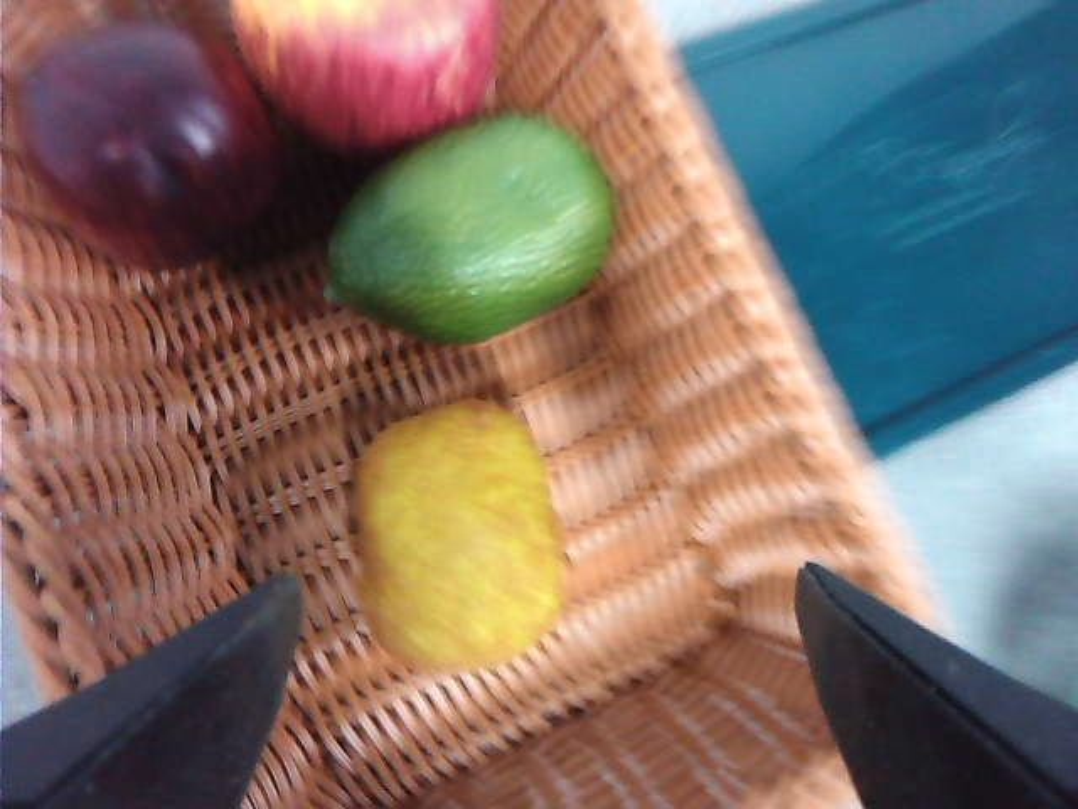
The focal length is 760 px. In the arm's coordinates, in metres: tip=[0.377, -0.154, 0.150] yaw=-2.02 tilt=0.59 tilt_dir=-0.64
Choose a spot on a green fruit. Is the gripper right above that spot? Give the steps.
Green fruit: at (474, 228)
Where the gripper would land: (522, 586)
Offset right in the image ≈ -0.013 m
Offset up in the image ≈ 0.091 m
Image right, in the arm's axes = (cos(yaw), sin(yaw)) = (cos(-2.02), sin(-2.02)) = (-0.434, -0.901)
Image up, in the arm's axes = (-sin(yaw), cos(yaw)) = (0.901, -0.434)
Move = offset right × image right + offset up × image up = -0.013 × (-0.434, -0.901) + 0.091 × (0.901, -0.434) = (0.088, -0.028) m
New position = tip + move = (0.377, -0.154) + (0.088, -0.028) = (0.465, -0.182) m
Distance to move = √(0.088² + (-0.028)²) = 0.092 m
Lined up (within 0.02 m)? 0.092 ≥ 0.02, so no
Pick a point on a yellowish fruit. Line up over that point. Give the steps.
Yellowish fruit: at (460, 533)
Where the gripper would land: (522, 586)
Offset right in the image ≈ -0.015 m
Offset up in the image ≈ 0.013 m
Image right, in the arm's axes = (cos(yaw), sin(yaw)) = (cos(-2.02), sin(-2.02)) = (-0.434, -0.901)
Image up, in the arm's axes = (-sin(yaw), cos(yaw)) = (0.901, -0.434)
Move = offset right × image right + offset up × image up = -0.015 × (-0.434, -0.901) + 0.013 × (0.901, -0.434) = (0.018, 0.008) m
New position = tip + move = (0.377, -0.154) + (0.018, 0.008) = (0.395, -0.146) m
Distance to move = √(0.018² + 0.008²) = 0.01970 m
Lined up before the move (within 0.02 m)? 0.01970 < 0.02, so yes
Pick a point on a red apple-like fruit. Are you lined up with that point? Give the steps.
Red apple-like fruit: at (364, 59)
Where the gripper would land: (522, 586)
Offset right in the image ≈ -0.041 m
Offset up in the image ≈ 0.127 m
Image right, in the arm's axes = (cos(yaw), sin(yaw)) = (cos(-2.02), sin(-2.02)) = (-0.434, -0.901)
Image up, in the arm's axes = (-sin(yaw), cos(yaw)) = (0.901, -0.434)
Move = offset right × image right + offset up × image up = -0.041 × (-0.434, -0.901) + 0.127 × (0.901, -0.434) = (0.132, -0.018) m
New position = tip + move = (0.377, -0.154) + (0.132, -0.018) = (0.509, -0.172) m
Distance to move = √(0.132² + (-0.018)²) = 0.133 m
Lined up (within 0.02 m)? 0.133 ≥ 0.02, so no
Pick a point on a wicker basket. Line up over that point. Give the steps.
Wicker basket: at (676, 423)
Where the gripper would land: (522, 586)
Offset right in the image ≈ 0.051 m
Offset up in the image ≈ 0.049 m
Image right, in the arm's axes = (cos(yaw), sin(yaw)) = (cos(-2.02), sin(-2.02)) = (-0.434, -0.901)
Image up, in the arm's axes = (-sin(yaw), cos(yaw)) = (0.901, -0.434)
Move = offset right × image right + offset up × image up = 0.051 × (-0.434, -0.901) + 0.049 × (0.901, -0.434) = (0.022, -0.067) m
New position = tip + move = (0.377, -0.154) + (0.022, -0.067) = (0.399, -0.221) m
Distance to move = √(0.022² + (-0.067)²) = 0.071 m
Lined up before the move (within 0.02 m)? 0.071 ≥ 0.02, so no
